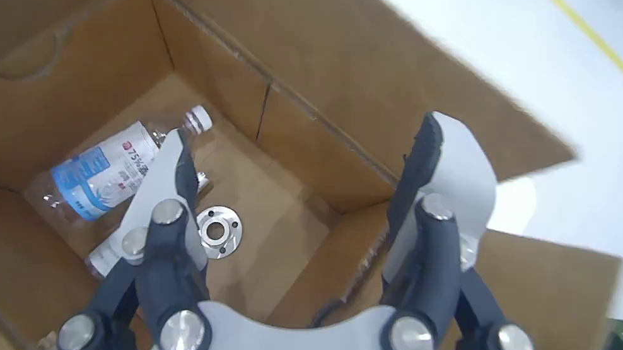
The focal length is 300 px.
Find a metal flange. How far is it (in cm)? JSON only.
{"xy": [219, 231], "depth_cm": 34.4}
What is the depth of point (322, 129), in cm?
25.1
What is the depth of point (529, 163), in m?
0.142
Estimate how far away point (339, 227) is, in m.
0.347
